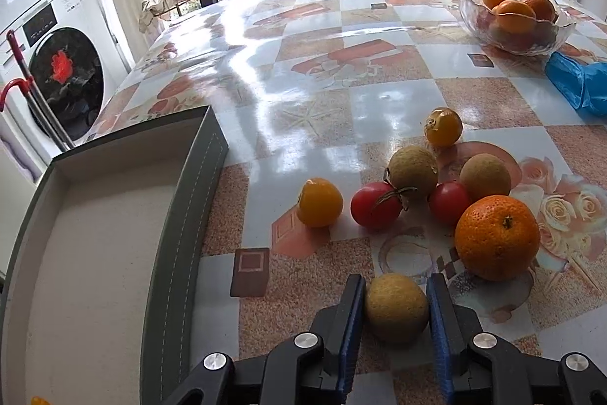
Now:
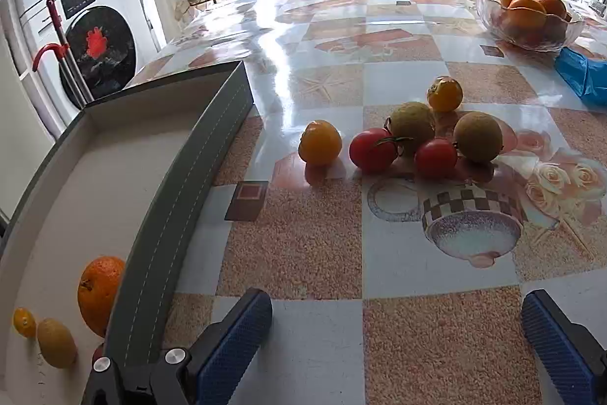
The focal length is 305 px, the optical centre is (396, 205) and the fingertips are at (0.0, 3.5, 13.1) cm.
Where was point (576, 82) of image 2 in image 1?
[570, 92]
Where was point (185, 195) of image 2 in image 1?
[178, 275]
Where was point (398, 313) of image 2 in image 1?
[427, 379]
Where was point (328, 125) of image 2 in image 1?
[324, 183]
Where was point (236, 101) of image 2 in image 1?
[211, 152]
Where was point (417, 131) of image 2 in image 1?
[420, 179]
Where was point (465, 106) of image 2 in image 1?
[464, 136]
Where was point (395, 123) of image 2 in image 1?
[395, 174]
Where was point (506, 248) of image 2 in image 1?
[521, 299]
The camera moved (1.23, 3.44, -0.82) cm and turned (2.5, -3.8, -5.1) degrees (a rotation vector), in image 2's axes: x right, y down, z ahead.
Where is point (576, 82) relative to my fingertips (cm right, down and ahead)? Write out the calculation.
Match in image 1: (570, 92)
Lens distortion: too large to triangulate
Depth by eye ≈ 21.3 cm
Right of the camera ≈ 15.5 cm
Down from the camera ≈ -10.6 cm
Offset = (right, down, depth) - fingertips = (15.5, -10.6, 21.3) - (0.0, 3.5, 13.1) = (15.5, -14.1, 8.2) cm
Between the fingers? no
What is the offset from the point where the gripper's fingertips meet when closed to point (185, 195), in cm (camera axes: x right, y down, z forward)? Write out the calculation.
Match in image 1: (178, 275)
Lens distortion: too large to triangulate
Depth by eye ≈ 12.1 cm
Right of the camera ≈ -10.2 cm
Down from the camera ≈ -0.5 cm
Offset = (right, down, depth) - fingertips = (-10.2, -0.5, 12.1) - (0.0, 3.5, 13.1) = (-10.2, -4.0, -1.0) cm
Between the fingers? no
